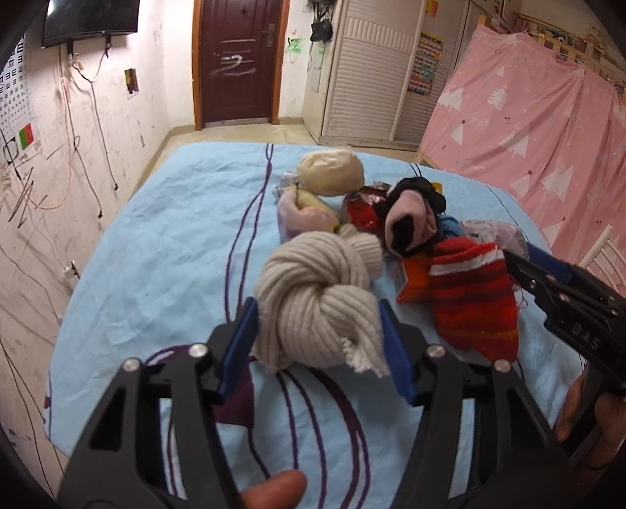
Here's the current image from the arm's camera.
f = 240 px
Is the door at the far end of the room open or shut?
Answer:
It's shut.
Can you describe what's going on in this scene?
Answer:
A gripper with blue-tipped jaws is positioned around a knotted bundle of thick cream rope above a light blue sheet. Behind it is a small pile of mixed items, including a red striped knitted piece, and a second gripper reaches in from the right. The room beyond has a dark reddish-brown door, a pale wardrobe, a pink curtain and a wall with loose cables.
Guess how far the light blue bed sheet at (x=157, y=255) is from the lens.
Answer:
The light blue bed sheet at (x=157, y=255) sits about 15.7 centimeters away.
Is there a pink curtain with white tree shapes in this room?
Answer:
Yes, on the right side.
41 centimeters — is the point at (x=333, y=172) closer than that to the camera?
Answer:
Yes.
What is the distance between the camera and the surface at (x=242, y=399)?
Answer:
The surface at (x=242, y=399) sits about 10.5 centimeters away.
